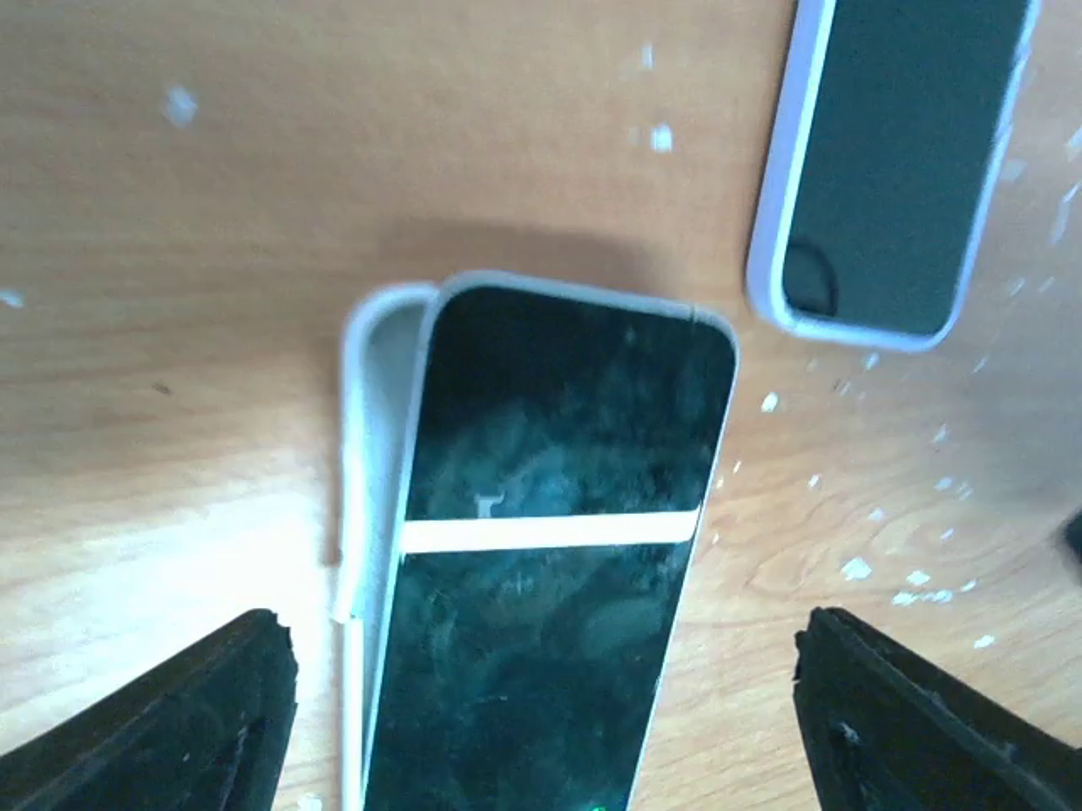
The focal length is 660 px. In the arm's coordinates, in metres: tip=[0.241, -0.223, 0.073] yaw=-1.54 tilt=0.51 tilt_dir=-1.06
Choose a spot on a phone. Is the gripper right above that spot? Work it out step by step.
Phone: at (900, 88)
Where the gripper would land: (444, 537)
Gap right in the image: about 0.128 m
Gap up in the image: about 0.099 m
Image right, in the arm's axes = (cos(yaw), sin(yaw)) = (cos(-1.54), sin(-1.54)) = (0.031, -1.000)
Image up, in the arm's axes = (-sin(yaw), cos(yaw)) = (1.000, 0.031)
Move = gap right * image right + gap up * image up = 0.128 * (0.031, -1.000) + 0.099 * (1.000, 0.031) = (0.103, -0.125) m
Goal = tip + move = (0.241, -0.223) + (0.103, -0.125) = (0.344, -0.348) m
Distance to move = sqrt(0.103^2 + (-0.125)^2) = 0.162 m
Lined up (within 0.02 m)? 0.162 >= 0.02, so no
